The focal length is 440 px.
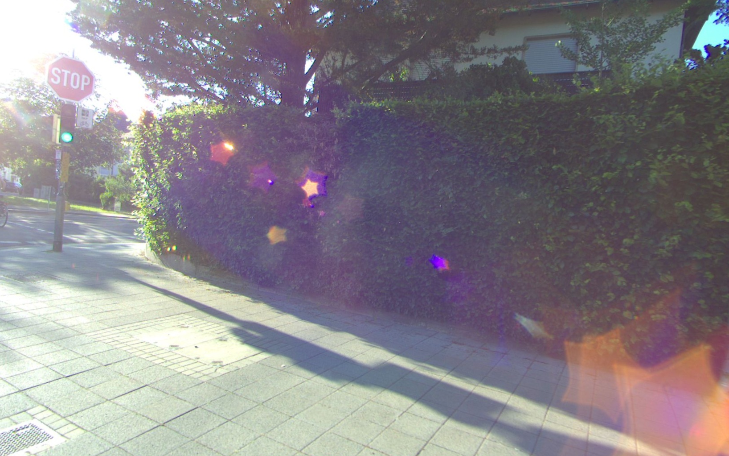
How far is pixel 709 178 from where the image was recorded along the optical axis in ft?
13.9

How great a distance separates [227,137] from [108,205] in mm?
34031

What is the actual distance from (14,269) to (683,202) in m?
9.41

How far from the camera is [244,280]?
7.38 metres

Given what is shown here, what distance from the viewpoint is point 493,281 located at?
17.3 ft

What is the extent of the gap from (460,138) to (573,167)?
129cm

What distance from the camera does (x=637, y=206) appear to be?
450cm

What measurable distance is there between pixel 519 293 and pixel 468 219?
1.02 meters

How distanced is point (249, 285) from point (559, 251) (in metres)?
4.80

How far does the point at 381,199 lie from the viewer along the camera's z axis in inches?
231

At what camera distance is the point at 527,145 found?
5.07 meters

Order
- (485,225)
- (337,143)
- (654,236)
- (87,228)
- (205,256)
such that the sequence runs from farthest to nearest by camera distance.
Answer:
(87,228), (205,256), (337,143), (485,225), (654,236)

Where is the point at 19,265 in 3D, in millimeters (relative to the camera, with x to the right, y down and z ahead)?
(-6088, 631, 7609)

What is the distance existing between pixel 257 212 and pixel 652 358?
5461 mm

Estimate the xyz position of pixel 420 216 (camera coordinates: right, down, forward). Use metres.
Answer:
(0.71, -0.14, 5.64)

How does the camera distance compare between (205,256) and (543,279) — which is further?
(205,256)

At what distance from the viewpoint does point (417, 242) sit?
5.70 metres

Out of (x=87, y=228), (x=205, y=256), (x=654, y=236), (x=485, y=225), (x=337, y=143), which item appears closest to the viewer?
(x=654, y=236)

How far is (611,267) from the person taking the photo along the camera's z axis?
184 inches

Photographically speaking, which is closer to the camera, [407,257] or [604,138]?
[604,138]

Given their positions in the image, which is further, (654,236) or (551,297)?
(551,297)

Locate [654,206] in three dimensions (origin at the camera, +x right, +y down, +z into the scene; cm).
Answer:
(287, -21, 444)

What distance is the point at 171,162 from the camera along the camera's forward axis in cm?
794
